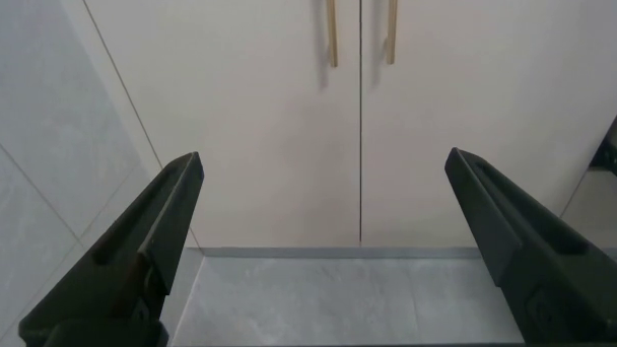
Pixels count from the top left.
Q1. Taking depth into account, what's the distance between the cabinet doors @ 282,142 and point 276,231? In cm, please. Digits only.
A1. 26.4

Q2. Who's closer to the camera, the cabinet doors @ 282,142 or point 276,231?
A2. cabinet doors @ 282,142

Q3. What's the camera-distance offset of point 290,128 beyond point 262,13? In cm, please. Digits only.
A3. 12.6

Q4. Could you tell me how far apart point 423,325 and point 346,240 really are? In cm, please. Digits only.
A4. 25.9

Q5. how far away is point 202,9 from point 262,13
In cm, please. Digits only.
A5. 8.8

